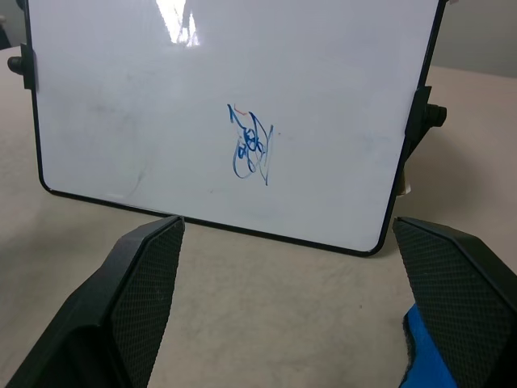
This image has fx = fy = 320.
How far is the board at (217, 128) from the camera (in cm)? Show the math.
Actual size: about 29.4 cm
Edge pixels: (35, 128), (430, 128)
Size in the image = 430 - 35 = 395 px
Distance = focal length * actual size / size in the image = 320 * 29.4 / 395 = 23.8 cm
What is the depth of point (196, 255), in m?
0.225
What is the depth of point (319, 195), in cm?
22.0
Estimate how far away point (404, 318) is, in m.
0.191
